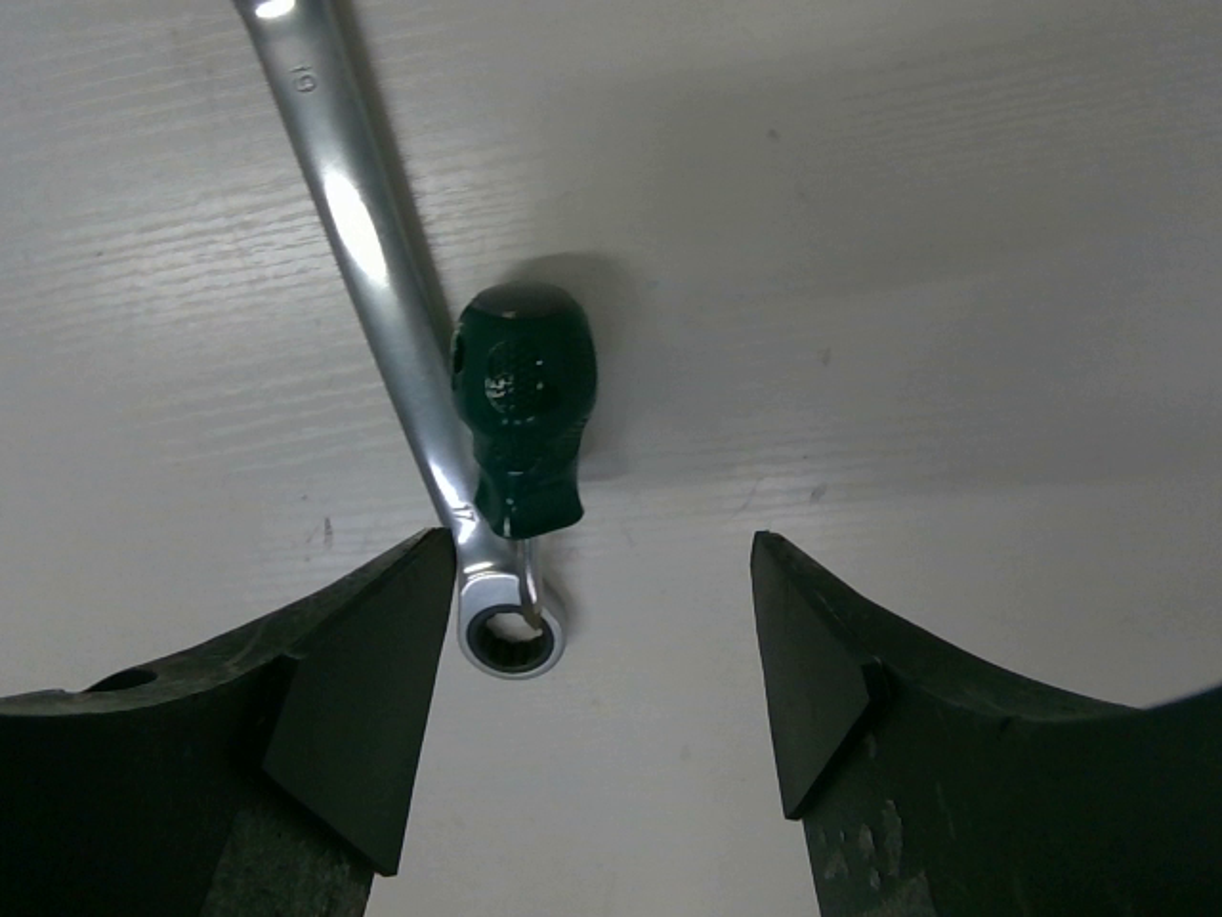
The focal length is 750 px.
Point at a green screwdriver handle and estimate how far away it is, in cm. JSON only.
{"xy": [524, 367], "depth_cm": 15.9}
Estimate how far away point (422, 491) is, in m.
0.210
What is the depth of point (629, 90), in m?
0.164
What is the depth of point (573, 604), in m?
0.226
